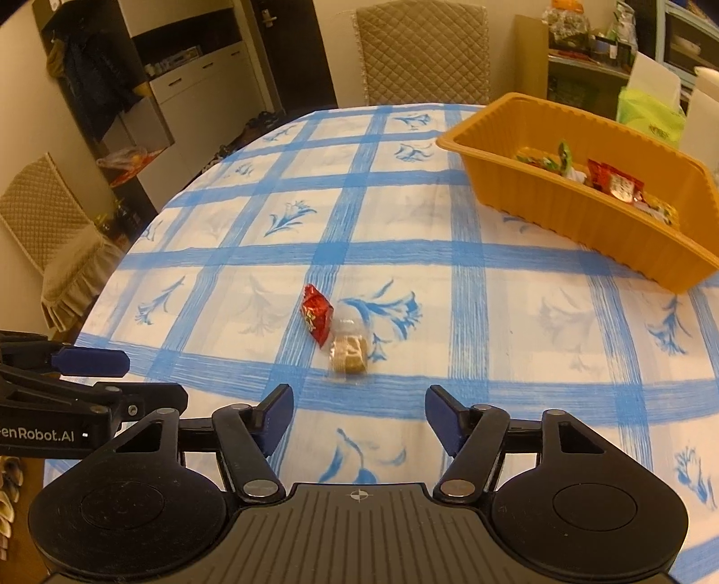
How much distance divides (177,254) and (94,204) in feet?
6.483

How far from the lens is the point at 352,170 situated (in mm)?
360

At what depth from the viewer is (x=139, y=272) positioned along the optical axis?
1.065ft

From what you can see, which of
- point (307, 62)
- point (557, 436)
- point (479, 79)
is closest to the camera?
point (557, 436)

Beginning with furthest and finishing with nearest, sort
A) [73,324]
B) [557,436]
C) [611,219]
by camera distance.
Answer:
[73,324] > [611,219] > [557,436]

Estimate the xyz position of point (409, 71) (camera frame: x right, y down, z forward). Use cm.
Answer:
(16.2, -78.2, 88.8)

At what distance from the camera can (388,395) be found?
0.193 meters

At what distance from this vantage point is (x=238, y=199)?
0.372 m

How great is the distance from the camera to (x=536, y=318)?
20.5 cm

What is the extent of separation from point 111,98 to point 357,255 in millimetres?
2202

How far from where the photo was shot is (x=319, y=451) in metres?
0.178

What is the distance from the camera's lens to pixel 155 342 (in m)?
0.253

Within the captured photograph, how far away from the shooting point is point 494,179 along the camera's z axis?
246mm

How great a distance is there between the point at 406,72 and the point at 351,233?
3.099 feet

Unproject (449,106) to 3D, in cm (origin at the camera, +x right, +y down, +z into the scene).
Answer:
(14.6, -33.4, 46.1)

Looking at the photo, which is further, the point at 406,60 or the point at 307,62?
the point at 307,62

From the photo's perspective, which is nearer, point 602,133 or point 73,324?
point 602,133

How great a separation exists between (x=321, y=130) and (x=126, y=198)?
6.354 feet

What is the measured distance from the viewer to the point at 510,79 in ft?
3.147

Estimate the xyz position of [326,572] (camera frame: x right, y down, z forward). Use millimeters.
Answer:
(-5, 38, 37)

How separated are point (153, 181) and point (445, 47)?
1.805 metres

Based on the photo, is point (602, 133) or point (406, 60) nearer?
point (602, 133)

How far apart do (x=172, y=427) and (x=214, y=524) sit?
1.51 inches
